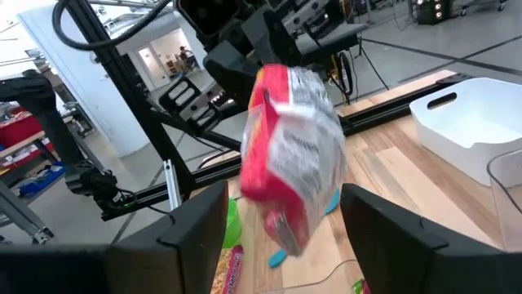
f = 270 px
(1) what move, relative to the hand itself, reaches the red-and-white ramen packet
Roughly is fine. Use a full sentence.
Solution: The hand-frame displacement from the fingertips to the red-and-white ramen packet is 0cm to the right, 1cm up and 1cm forward.
